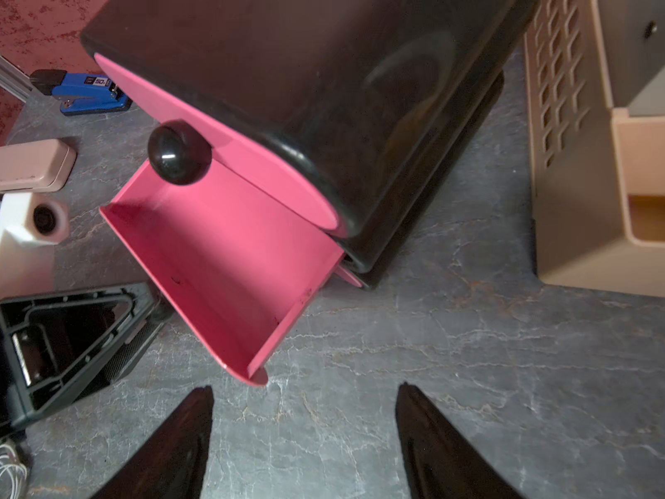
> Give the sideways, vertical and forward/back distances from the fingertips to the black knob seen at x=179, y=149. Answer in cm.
6 cm to the left, 7 cm up, 8 cm forward
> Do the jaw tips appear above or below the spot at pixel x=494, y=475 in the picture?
above
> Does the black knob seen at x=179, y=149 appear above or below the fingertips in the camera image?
above
